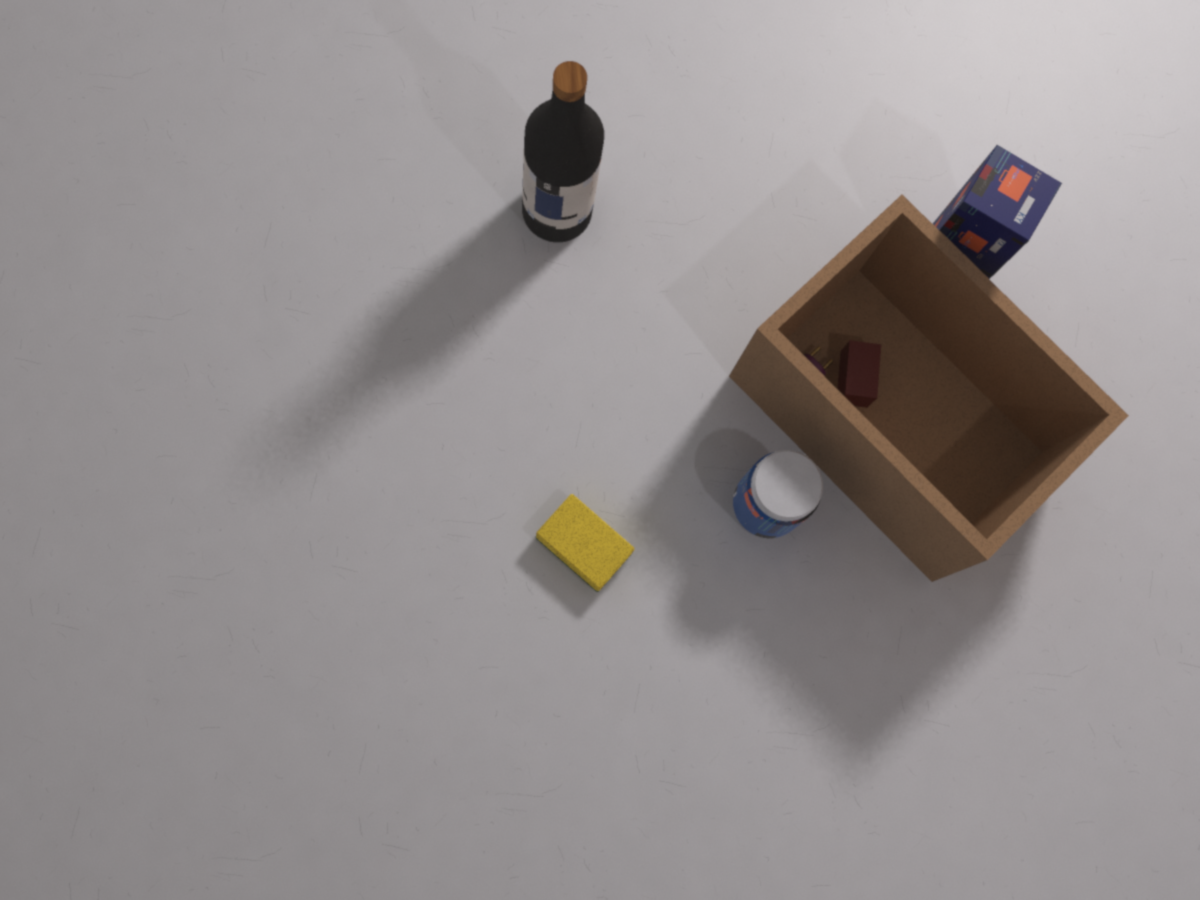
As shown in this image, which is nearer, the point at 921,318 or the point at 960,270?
the point at 960,270

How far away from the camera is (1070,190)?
5.047ft

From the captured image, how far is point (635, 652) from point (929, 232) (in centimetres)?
50.4

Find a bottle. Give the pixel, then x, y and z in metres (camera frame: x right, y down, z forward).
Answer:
(562, 159), at (-0.035, -0.270, 1.291)

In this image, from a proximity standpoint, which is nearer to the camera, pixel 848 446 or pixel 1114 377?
pixel 848 446

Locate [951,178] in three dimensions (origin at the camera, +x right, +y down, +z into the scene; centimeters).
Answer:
(38.8, -30.0, 153.2)

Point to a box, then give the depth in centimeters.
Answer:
(997, 210), 128.5 centimeters

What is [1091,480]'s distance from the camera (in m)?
1.47

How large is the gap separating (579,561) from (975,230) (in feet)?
1.64

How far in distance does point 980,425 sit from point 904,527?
171 mm

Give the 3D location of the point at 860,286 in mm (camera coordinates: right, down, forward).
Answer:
(281, -176, 1494)

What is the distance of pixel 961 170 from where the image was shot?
60.41 inches

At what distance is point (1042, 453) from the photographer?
145.8 centimetres

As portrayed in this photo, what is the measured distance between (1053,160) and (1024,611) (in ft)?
1.66

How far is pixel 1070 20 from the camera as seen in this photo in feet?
5.19

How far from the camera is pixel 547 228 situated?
144.9 centimetres

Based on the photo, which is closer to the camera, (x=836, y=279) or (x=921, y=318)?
(x=836, y=279)

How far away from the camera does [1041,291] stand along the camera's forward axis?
4.955ft

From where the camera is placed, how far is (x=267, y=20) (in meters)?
1.52
